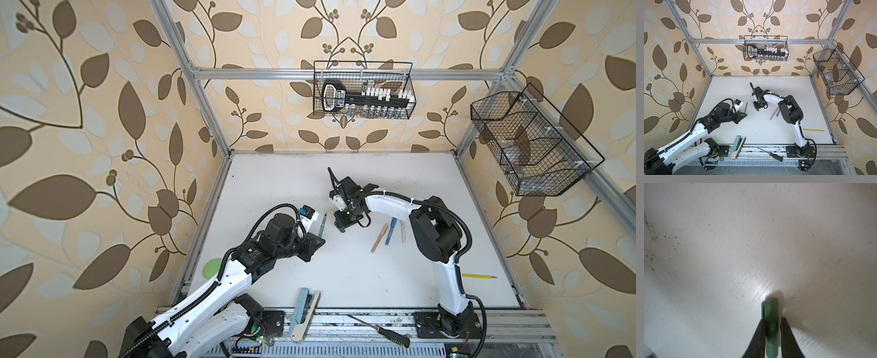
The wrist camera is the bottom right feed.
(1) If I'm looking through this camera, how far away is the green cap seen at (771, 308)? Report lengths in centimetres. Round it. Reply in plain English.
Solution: In this image, the depth of the green cap seen at (771, 308) is roughly 9 cm.
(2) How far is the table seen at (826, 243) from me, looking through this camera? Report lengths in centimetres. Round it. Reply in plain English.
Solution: Looking through the camera, the table seen at (826, 243) is about 7 cm away.
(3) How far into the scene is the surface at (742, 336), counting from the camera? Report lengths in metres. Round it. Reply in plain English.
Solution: Looking through the camera, the surface at (742, 336) is about 0.12 m away.
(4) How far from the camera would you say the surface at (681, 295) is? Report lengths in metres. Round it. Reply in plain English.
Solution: The camera sees the surface at (681, 295) at a depth of 0.14 m.
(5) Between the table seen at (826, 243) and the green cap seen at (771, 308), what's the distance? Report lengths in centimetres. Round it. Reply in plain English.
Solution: Going straight from the table seen at (826, 243) to the green cap seen at (771, 308) covers 7 cm.
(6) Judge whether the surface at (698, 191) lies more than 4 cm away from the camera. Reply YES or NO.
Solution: YES.
